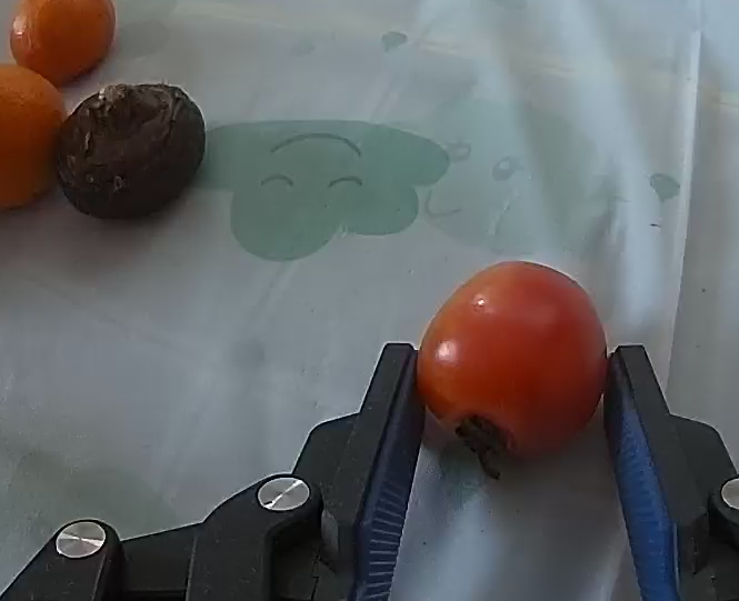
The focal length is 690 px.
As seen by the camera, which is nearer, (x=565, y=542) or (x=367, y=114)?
(x=565, y=542)

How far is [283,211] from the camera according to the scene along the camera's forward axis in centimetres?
16.3

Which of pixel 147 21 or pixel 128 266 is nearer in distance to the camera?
pixel 128 266

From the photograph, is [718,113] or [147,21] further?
[147,21]

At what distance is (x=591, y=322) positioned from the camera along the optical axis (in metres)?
0.110

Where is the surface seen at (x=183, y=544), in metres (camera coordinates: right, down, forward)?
(-0.026, 0.033, 0.086)

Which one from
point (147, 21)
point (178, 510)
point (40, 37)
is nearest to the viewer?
point (178, 510)

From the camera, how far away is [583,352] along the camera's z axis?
0.349 feet

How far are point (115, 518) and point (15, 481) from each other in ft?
0.095

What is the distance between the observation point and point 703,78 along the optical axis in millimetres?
161

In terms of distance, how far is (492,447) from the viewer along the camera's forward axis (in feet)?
0.354

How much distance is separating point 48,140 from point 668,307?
0.155m

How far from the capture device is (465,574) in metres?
0.113

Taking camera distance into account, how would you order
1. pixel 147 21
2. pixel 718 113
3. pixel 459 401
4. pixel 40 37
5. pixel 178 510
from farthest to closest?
pixel 147 21 > pixel 40 37 > pixel 718 113 > pixel 178 510 > pixel 459 401

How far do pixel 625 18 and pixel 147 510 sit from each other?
0.181 metres

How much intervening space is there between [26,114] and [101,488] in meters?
0.093

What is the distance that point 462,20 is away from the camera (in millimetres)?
190

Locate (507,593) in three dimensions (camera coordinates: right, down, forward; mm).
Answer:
(21, 52, 110)

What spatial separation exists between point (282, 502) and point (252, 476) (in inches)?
1.86

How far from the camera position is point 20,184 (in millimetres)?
165

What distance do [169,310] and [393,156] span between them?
66 mm

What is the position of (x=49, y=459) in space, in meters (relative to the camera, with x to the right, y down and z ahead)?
(-0.072, 0.037, 0.139)

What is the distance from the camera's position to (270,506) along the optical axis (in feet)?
0.278
